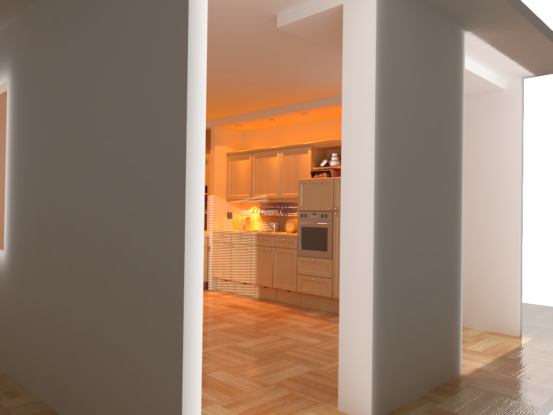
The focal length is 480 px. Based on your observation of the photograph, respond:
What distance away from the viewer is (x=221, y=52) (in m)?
4.35

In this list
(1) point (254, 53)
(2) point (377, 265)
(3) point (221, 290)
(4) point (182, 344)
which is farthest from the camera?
(3) point (221, 290)

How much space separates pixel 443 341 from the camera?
355 centimetres

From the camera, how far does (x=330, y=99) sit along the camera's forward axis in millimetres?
5997

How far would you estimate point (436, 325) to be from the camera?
11.4 ft

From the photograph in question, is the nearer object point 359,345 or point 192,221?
point 192,221

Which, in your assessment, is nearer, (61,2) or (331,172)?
(61,2)

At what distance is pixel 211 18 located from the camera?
141 inches

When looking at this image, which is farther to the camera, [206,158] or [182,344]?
[206,158]

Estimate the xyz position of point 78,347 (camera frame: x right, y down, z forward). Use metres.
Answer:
(-1.14, 0.80, 2.75)

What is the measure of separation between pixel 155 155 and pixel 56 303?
1.41 metres

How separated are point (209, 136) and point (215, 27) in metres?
4.11

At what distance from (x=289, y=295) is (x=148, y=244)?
14.8 feet

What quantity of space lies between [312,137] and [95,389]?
5053 mm

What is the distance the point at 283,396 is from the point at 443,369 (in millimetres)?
1230

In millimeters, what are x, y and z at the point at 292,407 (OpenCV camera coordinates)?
(102, 1286, 3079)

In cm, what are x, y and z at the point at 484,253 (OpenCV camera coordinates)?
(227, 50, 523)

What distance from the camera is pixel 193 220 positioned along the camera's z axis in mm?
2056

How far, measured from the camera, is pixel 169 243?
211 cm

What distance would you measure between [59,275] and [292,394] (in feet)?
5.67

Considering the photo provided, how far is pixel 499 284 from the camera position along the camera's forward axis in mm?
5110

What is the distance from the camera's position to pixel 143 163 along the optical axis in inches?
89.7

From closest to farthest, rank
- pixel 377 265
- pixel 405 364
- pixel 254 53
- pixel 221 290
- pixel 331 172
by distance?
pixel 377 265, pixel 405 364, pixel 254 53, pixel 331 172, pixel 221 290
